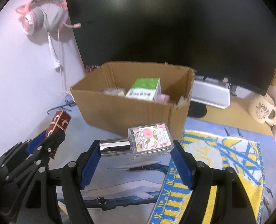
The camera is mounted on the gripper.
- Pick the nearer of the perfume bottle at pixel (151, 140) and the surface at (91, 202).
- The perfume bottle at pixel (151, 140) is closer.
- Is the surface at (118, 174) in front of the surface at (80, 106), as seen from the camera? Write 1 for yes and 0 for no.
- 1
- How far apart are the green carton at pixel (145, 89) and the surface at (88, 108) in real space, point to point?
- Just about 11.9 cm.
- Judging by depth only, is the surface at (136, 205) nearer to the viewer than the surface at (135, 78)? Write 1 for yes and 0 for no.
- 1
